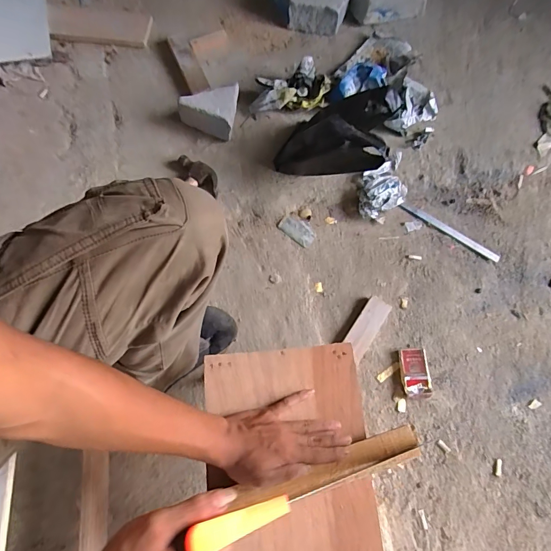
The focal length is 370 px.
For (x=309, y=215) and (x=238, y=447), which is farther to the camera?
(x=309, y=215)

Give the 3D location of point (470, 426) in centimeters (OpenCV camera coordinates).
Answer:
(39.2, 30.3, 74.1)

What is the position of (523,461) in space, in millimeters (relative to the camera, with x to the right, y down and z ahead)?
(489, 367, 727)

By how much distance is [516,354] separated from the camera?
795 mm

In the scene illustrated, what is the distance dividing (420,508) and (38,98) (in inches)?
49.08

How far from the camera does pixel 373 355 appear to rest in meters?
0.78

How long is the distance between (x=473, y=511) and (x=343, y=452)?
0.42 m

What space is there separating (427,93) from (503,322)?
0.62m

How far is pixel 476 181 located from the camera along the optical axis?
0.94 m

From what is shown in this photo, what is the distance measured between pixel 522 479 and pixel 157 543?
744 mm

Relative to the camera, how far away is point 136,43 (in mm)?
966

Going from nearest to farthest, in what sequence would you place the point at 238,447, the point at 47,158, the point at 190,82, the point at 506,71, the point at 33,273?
the point at 33,273 → the point at 238,447 → the point at 47,158 → the point at 190,82 → the point at 506,71

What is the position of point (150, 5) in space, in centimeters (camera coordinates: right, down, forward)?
(-35.7, -77.3, 105.5)

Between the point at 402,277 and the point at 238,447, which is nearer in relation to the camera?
the point at 238,447

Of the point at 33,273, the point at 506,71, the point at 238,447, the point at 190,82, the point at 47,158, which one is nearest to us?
the point at 33,273

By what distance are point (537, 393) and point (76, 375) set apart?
86.6 centimetres

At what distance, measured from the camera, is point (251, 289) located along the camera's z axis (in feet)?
2.64

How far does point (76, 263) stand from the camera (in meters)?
0.32

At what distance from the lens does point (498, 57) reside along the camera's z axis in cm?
108.8

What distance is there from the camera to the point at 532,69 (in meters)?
1.09

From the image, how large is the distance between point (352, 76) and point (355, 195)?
0.31 m

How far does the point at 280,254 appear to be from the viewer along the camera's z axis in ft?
2.75

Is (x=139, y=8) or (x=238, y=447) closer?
(x=238, y=447)
